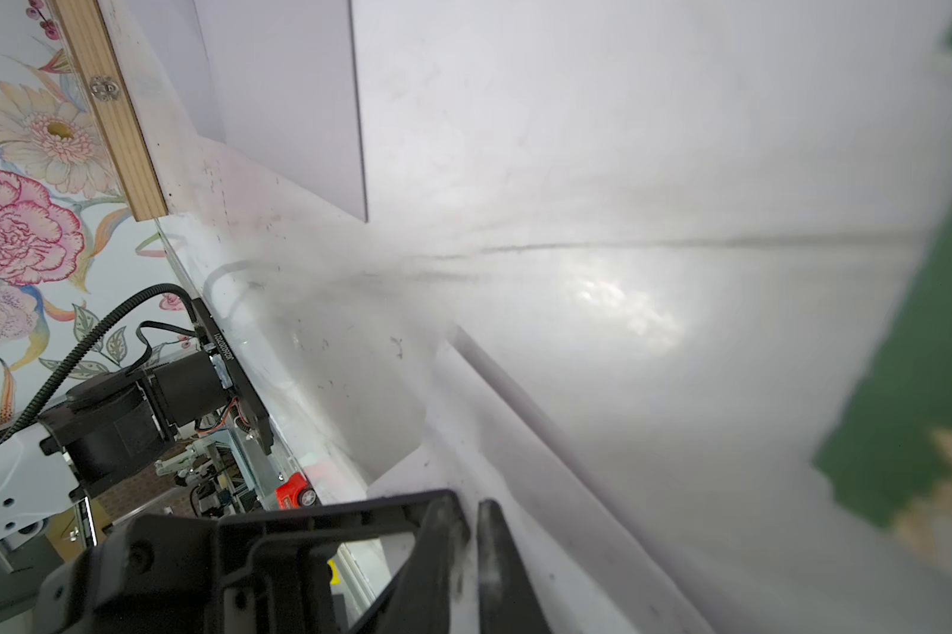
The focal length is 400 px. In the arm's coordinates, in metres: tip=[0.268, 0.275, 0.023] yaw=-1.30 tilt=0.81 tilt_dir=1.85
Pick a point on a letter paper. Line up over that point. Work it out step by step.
Letter paper: pixel (546, 501)
Going straight down, the gripper lands at: (508, 485)
Gap right in the image ≈ 0.012 m
Gap up in the image ≈ 0.005 m, after correcting for the viewing angle (in raw pixels, the point is below the landing spot)
Image right, in the arm's axes = (cos(yaw), sin(yaw)) = (cos(-1.30), sin(-1.30)) = (0.267, -0.964)
Image up, in the arm's axes = (-sin(yaw), cos(yaw)) = (0.964, 0.267)
Move = gap right × image right + gap up × image up = 0.012 × (0.267, -0.964) + 0.005 × (0.964, 0.267) = (0.008, -0.010) m
New position = tip + move = (0.268, 0.275) + (0.008, -0.010) = (0.276, 0.265) m
Length of the move = √(0.008² + (-0.010)²) = 0.013 m
Lined up to begin with (within 0.02 m)? 0.013 < 0.02, so yes
